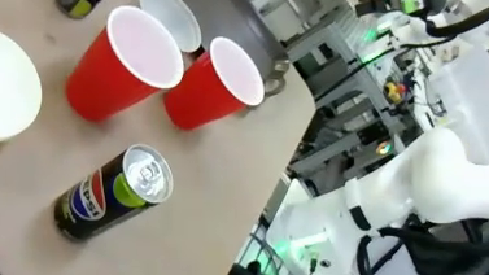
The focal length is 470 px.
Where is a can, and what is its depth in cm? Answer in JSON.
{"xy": [135, 182], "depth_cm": 35.8}
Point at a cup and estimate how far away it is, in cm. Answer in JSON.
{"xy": [132, 62], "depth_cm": 46.9}
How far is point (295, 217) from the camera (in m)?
0.979
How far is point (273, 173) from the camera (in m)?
0.764
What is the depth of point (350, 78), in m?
2.345
